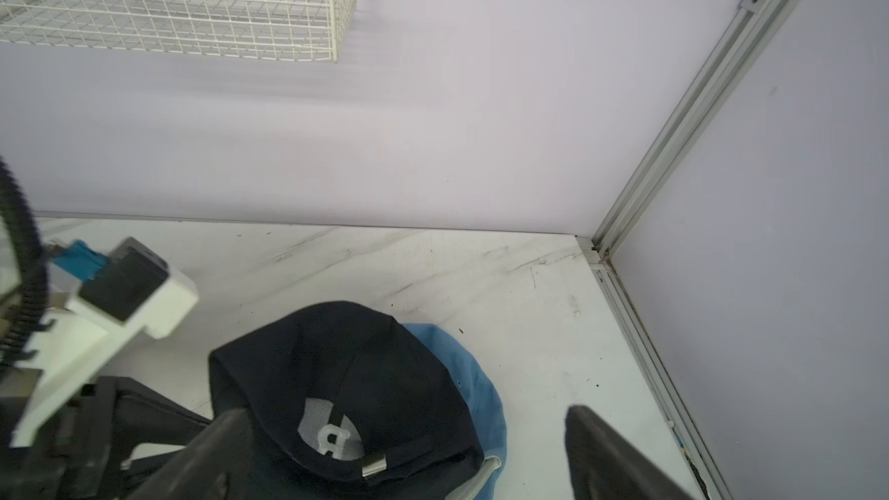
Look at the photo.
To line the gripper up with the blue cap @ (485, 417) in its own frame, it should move 88 mm to the right and 247 mm down.
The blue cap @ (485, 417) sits 371 mm from the camera.
